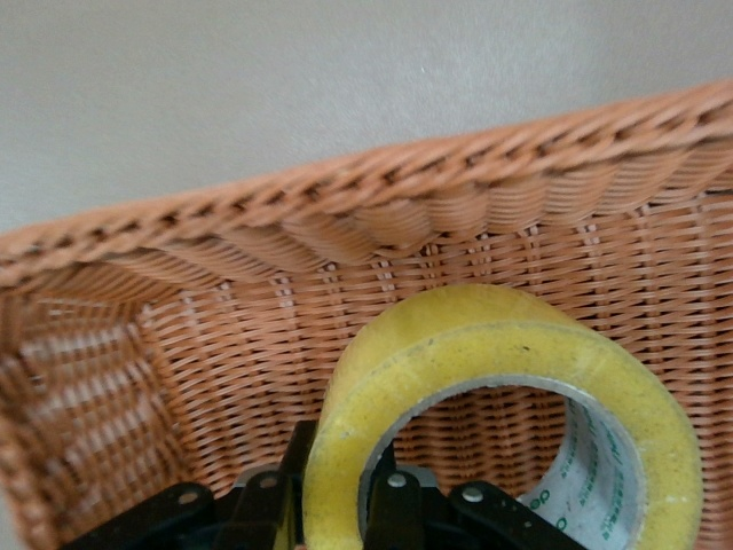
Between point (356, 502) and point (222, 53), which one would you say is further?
point (222, 53)

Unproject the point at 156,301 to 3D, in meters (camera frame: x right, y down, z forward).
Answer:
(-0.096, 0.010, 0.199)

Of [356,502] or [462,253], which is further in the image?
[462,253]

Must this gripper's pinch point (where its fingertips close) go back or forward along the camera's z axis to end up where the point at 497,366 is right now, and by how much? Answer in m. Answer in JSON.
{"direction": "back", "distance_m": 0.056}

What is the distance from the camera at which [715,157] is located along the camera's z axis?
138mm

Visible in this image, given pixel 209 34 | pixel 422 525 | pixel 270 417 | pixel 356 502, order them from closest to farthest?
pixel 422 525
pixel 356 502
pixel 209 34
pixel 270 417

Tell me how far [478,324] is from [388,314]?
0.042 metres

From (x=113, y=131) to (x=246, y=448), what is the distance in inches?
6.27

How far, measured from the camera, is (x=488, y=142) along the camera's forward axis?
0.406 feet

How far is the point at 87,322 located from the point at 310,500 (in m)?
0.128

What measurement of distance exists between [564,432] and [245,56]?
21.3cm

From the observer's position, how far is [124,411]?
0.642 ft

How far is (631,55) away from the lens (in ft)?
0.561

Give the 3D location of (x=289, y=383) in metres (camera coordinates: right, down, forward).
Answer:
(-0.037, 0.048, 0.205)

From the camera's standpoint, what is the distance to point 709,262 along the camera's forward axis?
0.587 feet

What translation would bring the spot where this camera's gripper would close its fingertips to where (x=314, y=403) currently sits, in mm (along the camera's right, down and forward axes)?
(-16, -5, 42)

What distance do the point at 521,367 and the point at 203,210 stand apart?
0.328 feet

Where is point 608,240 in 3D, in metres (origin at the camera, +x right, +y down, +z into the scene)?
(0.097, -0.016, 0.180)

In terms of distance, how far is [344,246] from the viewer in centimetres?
16.6

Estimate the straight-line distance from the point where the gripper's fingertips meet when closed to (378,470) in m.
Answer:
0.041

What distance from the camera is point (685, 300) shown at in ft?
0.601

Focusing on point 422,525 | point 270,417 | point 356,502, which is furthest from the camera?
point 270,417

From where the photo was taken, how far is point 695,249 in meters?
0.178

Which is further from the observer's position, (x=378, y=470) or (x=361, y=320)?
(x=361, y=320)

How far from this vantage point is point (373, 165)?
0.415ft

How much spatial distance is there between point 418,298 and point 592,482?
0.084m

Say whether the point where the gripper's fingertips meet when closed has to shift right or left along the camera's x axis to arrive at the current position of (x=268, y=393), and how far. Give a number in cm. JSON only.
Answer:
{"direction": "left", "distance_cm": 3.7}
